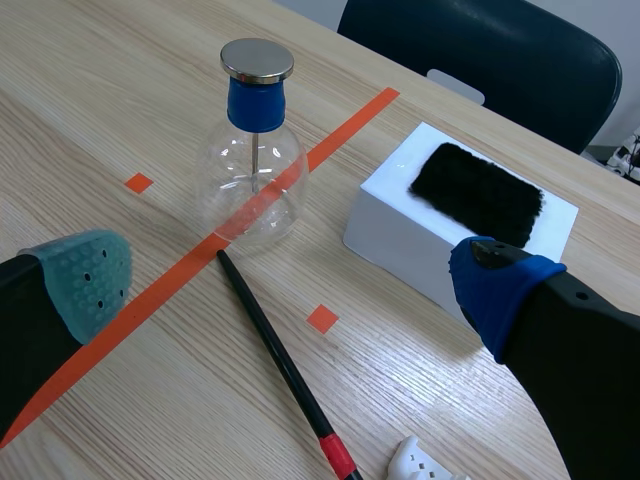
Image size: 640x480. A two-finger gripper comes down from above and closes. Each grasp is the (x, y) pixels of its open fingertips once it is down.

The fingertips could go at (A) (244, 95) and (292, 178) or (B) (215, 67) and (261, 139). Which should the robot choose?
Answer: B

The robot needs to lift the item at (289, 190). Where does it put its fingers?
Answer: [[204, 107], [304, 113]]

